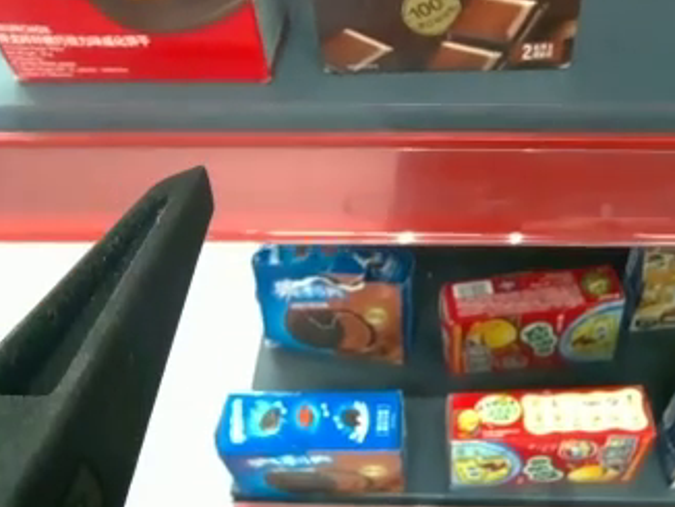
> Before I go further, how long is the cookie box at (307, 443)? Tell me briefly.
close to 0.125 meters
